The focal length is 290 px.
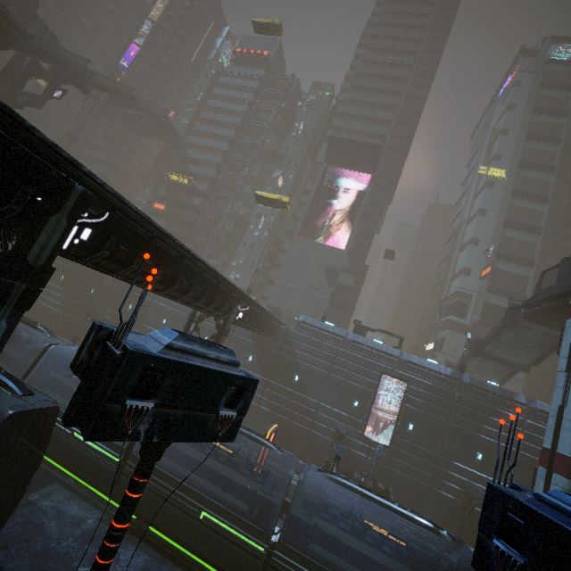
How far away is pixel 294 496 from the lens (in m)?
13.1

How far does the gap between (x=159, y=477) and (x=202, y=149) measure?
55002 millimetres

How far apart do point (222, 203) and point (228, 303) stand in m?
39.3

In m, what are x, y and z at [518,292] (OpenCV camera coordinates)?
(36.70, 1.05, 44.91)

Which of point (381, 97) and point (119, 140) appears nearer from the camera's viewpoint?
point (381, 97)

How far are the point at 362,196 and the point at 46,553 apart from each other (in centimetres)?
6559

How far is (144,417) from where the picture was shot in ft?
13.3

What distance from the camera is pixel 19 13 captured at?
1709 inches

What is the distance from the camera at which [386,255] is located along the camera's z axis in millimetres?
52844

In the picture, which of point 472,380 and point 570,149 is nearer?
point 472,380

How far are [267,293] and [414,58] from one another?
158 ft

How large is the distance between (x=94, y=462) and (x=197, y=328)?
9.43 meters

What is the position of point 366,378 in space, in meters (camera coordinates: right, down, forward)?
(8.41, 9.72, 29.75)

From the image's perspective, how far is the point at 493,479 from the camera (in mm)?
4684

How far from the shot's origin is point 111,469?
14.6 meters

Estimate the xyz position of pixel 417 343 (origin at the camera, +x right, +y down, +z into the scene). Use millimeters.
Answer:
(29788, 13228, 64625)

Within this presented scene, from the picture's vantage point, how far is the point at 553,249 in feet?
210

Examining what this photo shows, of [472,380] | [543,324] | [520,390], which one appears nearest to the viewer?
[543,324]

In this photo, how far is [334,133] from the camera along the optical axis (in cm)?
4859

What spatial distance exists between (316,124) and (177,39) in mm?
43291

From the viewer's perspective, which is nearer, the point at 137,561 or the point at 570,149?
the point at 137,561

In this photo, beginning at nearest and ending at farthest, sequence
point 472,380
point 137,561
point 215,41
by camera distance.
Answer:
1. point 137,561
2. point 472,380
3. point 215,41

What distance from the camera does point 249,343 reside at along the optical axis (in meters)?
32.9
